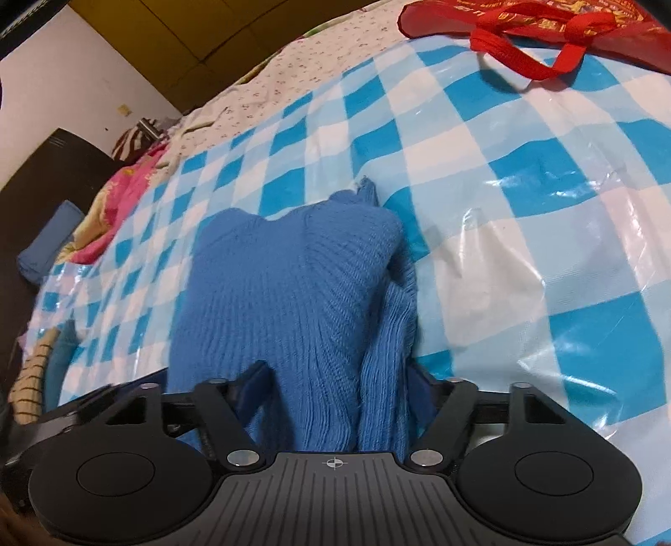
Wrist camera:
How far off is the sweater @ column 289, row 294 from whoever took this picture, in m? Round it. Roughly 0.16 metres.
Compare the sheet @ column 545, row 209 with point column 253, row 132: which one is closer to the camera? The sheet @ column 545, row 209.
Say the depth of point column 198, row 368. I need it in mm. Roughly 151 millimetres.
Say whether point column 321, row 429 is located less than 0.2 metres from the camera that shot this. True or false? True.
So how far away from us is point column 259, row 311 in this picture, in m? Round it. Roughly 0.17 metres.
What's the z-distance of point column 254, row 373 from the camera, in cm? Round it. Roughly 11 centimetres.
